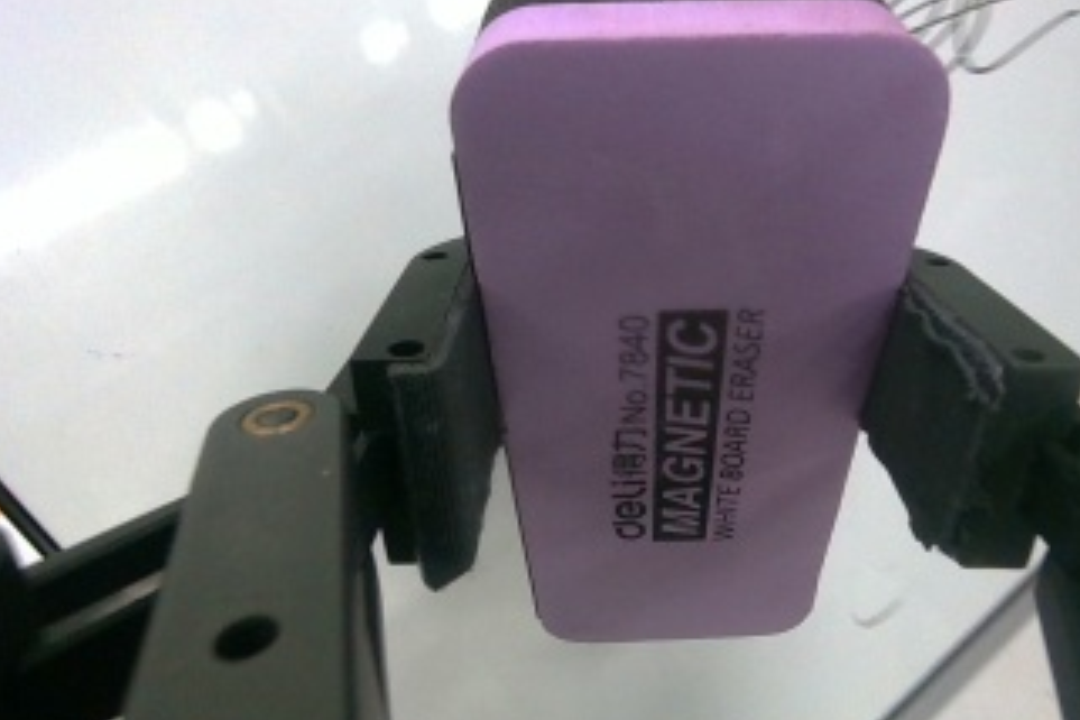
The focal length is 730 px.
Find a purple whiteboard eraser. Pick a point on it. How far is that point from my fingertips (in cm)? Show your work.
Where the fingertips would meet: pixel (665, 332), depth ≈ 10.8 cm
Purple whiteboard eraser: pixel (704, 102), depth ≈ 8.2 cm
Ahead = object depth - fingertip depth = 8.2 - 10.8 = -2.6 cm
Right of the fingertips ≈ 0.3 cm
Down from the fingertips ≈ -2.5 cm
Total distance = √(ahead² + right² + down²) = √((-2.6)² + 0.3² + (-2.5)²) = 3.6 cm
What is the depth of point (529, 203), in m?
0.091
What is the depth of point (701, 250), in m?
0.095
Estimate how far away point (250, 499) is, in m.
0.066
